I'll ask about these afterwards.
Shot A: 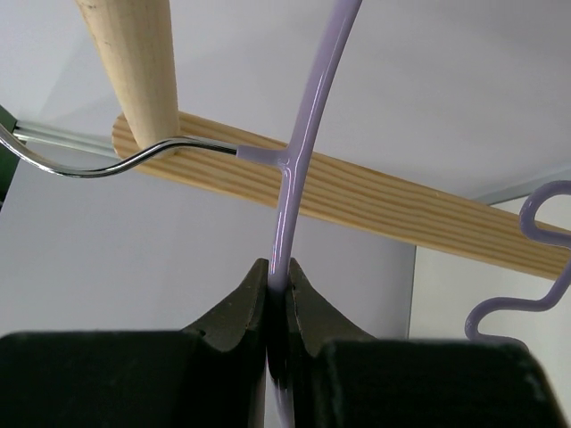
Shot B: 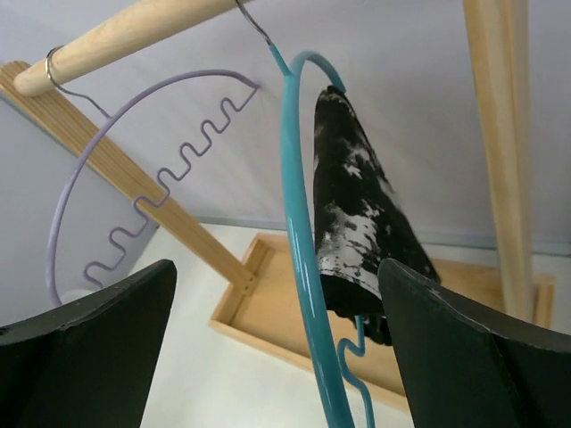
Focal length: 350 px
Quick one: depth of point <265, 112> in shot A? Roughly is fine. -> Estimated at 536 mm.
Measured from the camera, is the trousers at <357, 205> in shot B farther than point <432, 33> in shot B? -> no
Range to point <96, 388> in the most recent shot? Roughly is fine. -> About 85 mm.
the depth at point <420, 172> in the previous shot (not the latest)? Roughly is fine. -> About 639 mm from the camera.
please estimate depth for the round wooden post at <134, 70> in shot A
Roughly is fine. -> Close to 124 mm.
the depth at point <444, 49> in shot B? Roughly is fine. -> Close to 380 mm.
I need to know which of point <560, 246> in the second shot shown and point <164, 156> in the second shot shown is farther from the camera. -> Point <164, 156> in the second shot shown is further.
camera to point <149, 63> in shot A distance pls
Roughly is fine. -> Approximately 123 mm.
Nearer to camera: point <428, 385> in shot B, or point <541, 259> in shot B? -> That would be point <428, 385> in shot B.
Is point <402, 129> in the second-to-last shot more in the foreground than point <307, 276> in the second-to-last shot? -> yes
